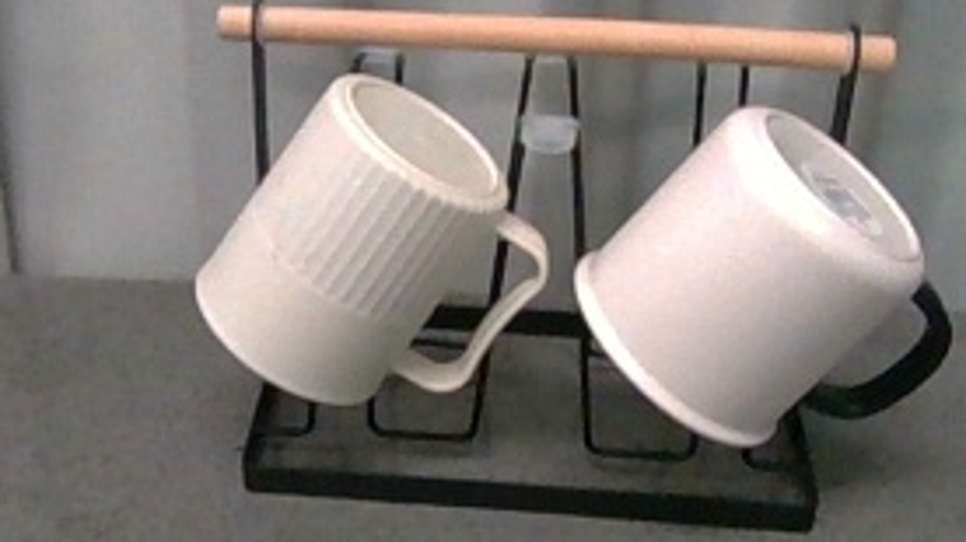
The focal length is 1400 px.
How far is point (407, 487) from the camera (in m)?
0.551
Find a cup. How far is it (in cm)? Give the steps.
Pixel: (383, 197)
Edges: (283, 389), (472, 137)
Span in the image = √((472 − 283)² + (389 − 137)²) = 315 px
Physical span ≈ 11.4 cm
Distance from the camera = focal length × physical span / span in the image = 1400 × 11.4 / 315 = 50.7 cm
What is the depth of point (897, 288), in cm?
45.7
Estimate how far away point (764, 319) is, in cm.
46.2
